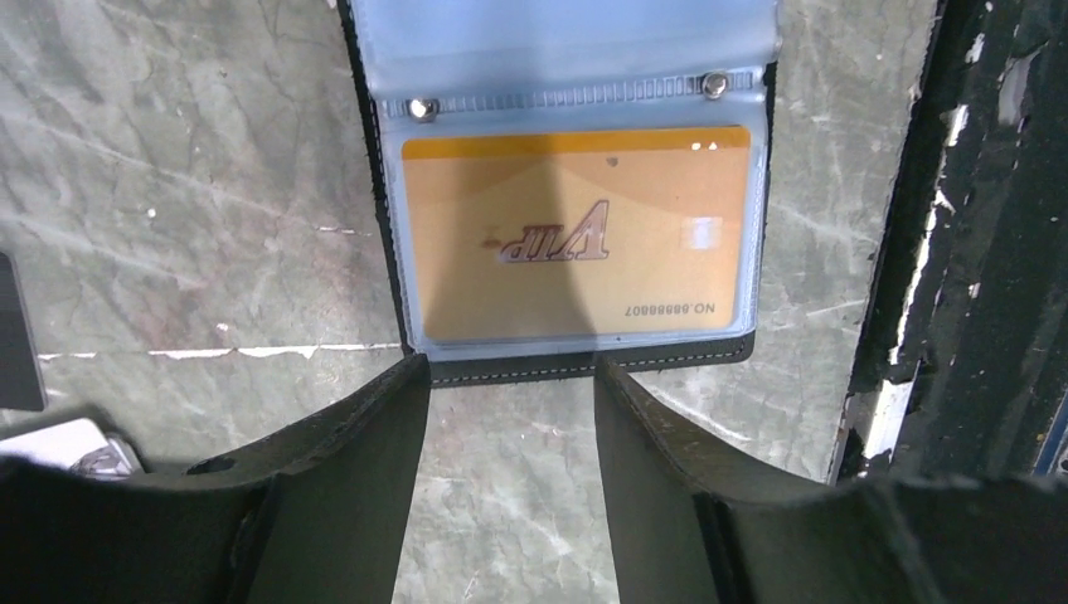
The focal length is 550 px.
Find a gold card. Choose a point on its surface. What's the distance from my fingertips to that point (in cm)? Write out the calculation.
Where the fingertips would meet: at (510, 369), depth ≈ 14.9 cm
Gold card: at (576, 227), depth ≈ 14.0 cm
Forward = object depth − fingertip depth = 14.0 − 14.9 = -0.9 cm
Right of the fingertips ≈ 1.7 cm
Down from the fingertips ≈ -3.8 cm
Distance = √(forward² + right² + down²) = √((-0.9)² + 1.7² + (-3.8)²) = 4.3 cm
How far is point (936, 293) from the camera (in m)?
0.161
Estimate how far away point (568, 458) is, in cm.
18.3
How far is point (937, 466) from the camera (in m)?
0.186
